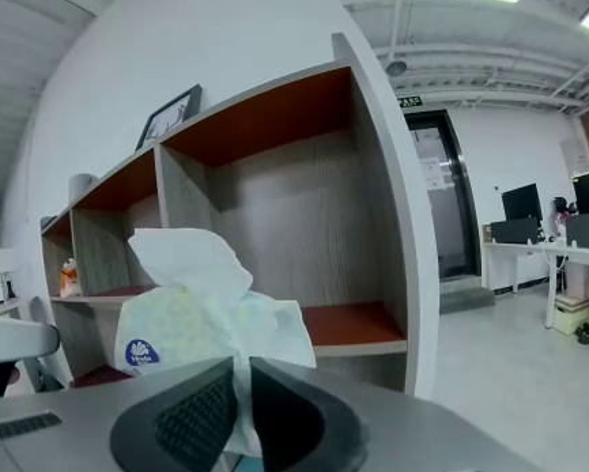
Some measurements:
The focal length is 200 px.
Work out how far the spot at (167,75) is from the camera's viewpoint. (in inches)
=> approximately 15.1 inches
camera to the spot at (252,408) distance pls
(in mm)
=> approximately 88 millimetres
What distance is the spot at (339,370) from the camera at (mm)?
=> approximately 301 millimetres
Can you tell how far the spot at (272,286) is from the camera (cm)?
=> approximately 32.5 centimetres
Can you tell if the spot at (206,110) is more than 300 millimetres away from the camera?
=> no
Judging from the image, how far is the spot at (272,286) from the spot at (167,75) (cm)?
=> approximately 55.9 centimetres
